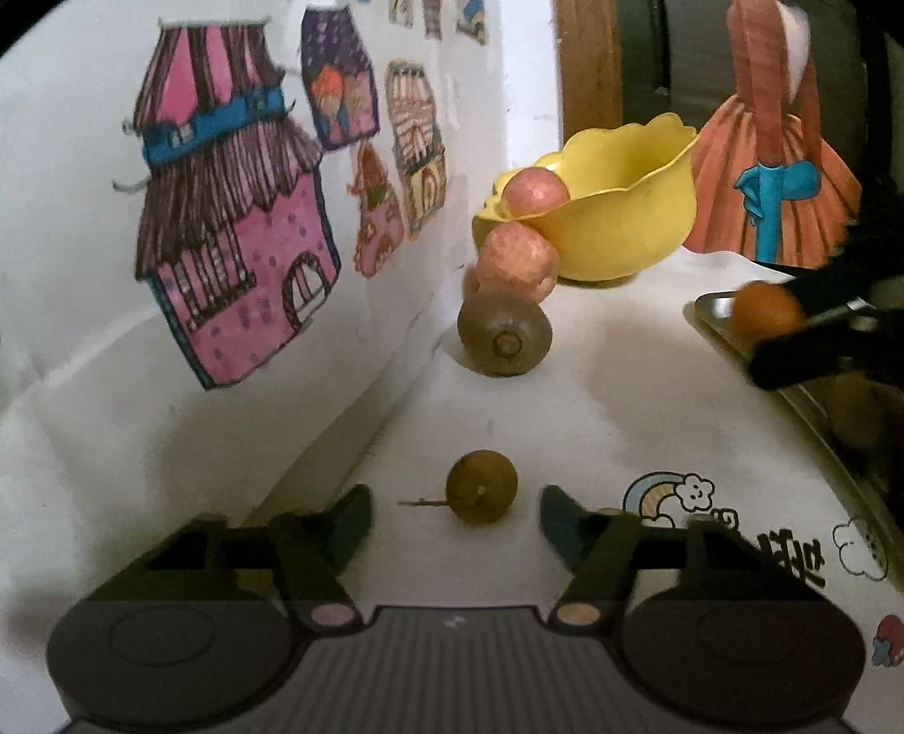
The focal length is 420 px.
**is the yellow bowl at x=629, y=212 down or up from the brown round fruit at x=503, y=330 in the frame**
up

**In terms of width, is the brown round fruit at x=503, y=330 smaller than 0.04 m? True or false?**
false

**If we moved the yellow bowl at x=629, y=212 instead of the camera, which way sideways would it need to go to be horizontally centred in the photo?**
left

